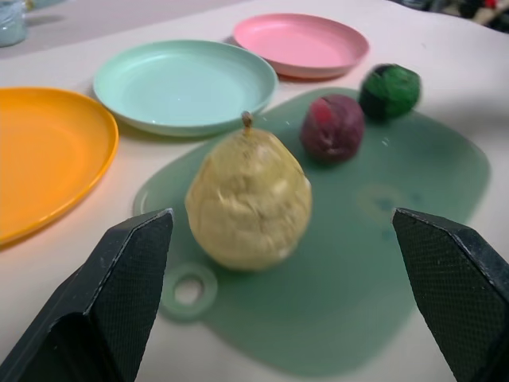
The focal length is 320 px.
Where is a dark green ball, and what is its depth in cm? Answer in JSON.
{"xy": [391, 87], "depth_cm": 29.4}
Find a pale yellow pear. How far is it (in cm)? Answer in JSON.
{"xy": [248, 198], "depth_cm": 15.6}
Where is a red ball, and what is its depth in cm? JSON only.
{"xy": [332, 126], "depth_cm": 24.5}
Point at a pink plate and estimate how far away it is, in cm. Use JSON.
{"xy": [305, 45], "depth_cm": 47.2}
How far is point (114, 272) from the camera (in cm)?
6.4
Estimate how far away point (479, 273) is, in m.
0.063
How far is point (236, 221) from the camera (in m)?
0.159
